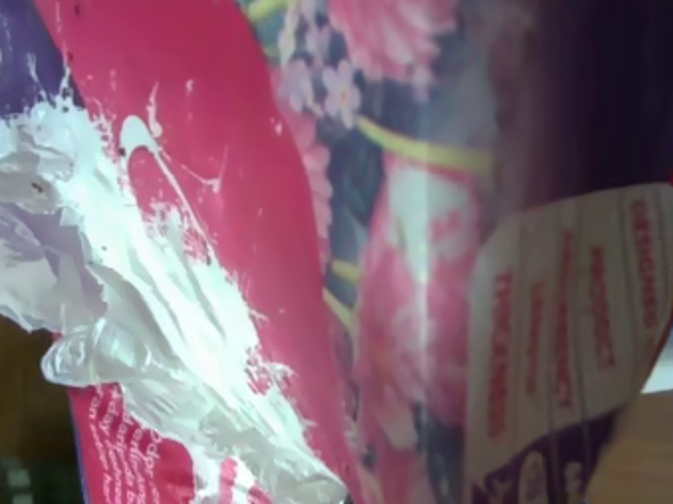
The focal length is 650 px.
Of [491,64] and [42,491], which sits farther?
[42,491]

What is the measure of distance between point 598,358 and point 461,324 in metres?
0.01

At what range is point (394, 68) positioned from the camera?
5.9 centimetres

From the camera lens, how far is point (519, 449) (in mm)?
59

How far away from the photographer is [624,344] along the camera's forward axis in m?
0.06

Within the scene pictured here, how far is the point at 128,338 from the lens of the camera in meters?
0.14

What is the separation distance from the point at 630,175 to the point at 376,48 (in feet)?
0.09

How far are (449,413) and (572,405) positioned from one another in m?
0.01

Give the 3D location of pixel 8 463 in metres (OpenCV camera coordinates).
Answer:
(-0.244, 0.159, 0.506)

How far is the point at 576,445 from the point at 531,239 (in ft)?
0.07

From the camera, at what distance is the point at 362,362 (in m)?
0.06

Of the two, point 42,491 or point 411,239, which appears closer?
point 411,239

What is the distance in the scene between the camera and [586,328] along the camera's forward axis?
59 millimetres

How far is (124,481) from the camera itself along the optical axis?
14.7cm

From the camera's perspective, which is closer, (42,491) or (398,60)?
(398,60)

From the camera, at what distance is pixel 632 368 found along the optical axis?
61 millimetres

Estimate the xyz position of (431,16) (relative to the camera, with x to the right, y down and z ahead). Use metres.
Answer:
(0.008, -0.020, 0.056)
